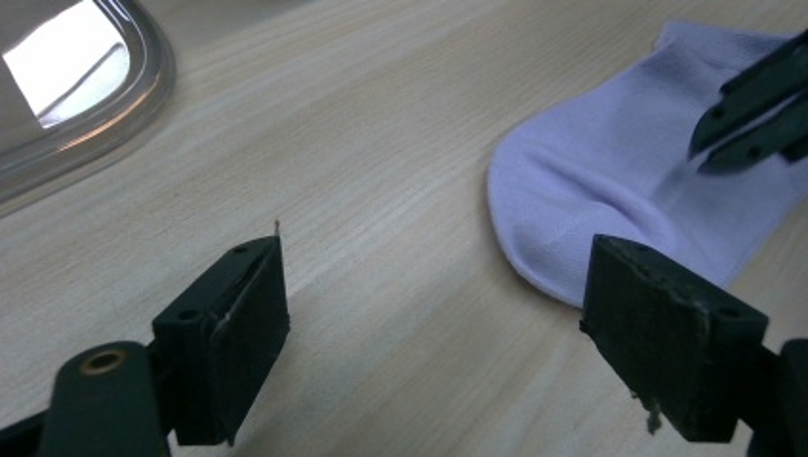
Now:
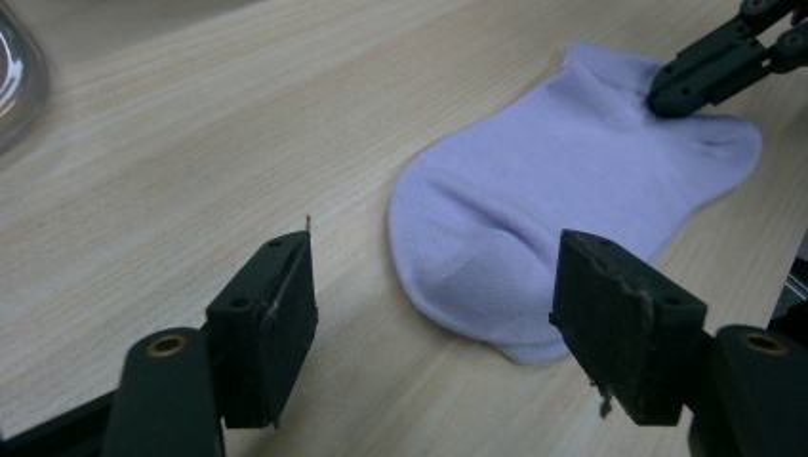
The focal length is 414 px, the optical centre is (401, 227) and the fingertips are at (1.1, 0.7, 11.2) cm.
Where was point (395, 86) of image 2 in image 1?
[483, 65]
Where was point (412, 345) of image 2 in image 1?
[517, 314]
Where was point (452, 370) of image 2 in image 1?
[557, 339]
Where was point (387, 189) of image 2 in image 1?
[485, 162]
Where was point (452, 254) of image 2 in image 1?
[554, 221]
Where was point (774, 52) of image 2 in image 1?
out of view
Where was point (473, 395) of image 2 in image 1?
[582, 363]
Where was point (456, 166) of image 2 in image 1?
[551, 141]
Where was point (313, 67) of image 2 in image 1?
[404, 48]
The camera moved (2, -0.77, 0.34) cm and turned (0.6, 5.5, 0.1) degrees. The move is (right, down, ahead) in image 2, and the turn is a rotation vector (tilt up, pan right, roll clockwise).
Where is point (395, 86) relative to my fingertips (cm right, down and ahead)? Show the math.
Match in image 1: (483, 65)
Lens distortion: small
With the camera's turn undone = (483, 65) rotated by (-0.6, -5.5, -0.1) degrees = (442, 72)
Disparity in x = 442 - 395 = 47 px
Pixels from centre = 442 - 401 = 41 px
Depth = (focal length * move right - pixels from centre * move ahead) / disparity = (414 * 2 - 41 * 0.34) / 47 = (828 - 13.94) / 47 = 814.06 / 47 = 17.3 cm
Right of the camera = (x - centre x) * depth / focal length = (395 - 401) * 17.3 / 414 = -0.3 cm
Down from the camera = (y - centre y) * depth / focal length = (86 - 227) * 17.3 / 414 = -5.9 cm
From the fingertips = (right, down, depth) - fingertips = (-0.3, -5.9, 17.3) - (1.1, 0.7, 11.2) = (-1.4, -6.6, 6.1) cm
Would closing now pinch that exact spot? no
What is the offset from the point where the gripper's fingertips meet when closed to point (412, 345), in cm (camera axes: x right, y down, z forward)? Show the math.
Match in image 1: (517, 314)
Lens distortion: small
With the camera's turn undone = (517, 314) rotated by (-0.6, -5.5, -0.1) degrees = (475, 316)
Disparity in x = 475 - 412 = 63 px
Pixels from centre = 475 - 401 = 74 px
Depth = (focal length * move right - pixels from centre * move ahead) / disparity = (414 * 2 - 74 * 0.34) / 63 = (828 - 25.16) / 63 = 802.84 / 63 = 12.7 cm
Right of the camera = (x - centre x) * depth / focal length = (412 - 401) * 12.7 / 414 = 0.3 cm
Down from the camera = (y - centre y) * depth / focal length = (345 - 227) * 12.7 / 414 = 3.6 cm
From the fingertips = (right, down, depth) - fingertips = (0.3, 3.6, 12.7) - (1.1, 0.7, 11.2) = (-0.8, 2.9, 1.5) cm
Would closing now pinch that exact spot? no
